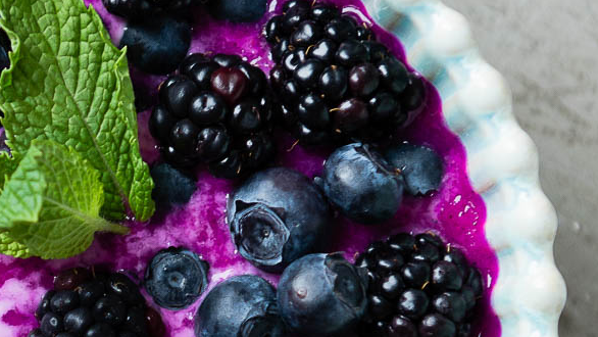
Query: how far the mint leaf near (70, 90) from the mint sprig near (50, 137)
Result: 0.3 inches
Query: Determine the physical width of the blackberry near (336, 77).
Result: 0.8 inches
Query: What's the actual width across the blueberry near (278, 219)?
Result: 0.6 inches
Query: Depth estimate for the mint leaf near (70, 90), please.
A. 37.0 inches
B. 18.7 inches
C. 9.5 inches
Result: C
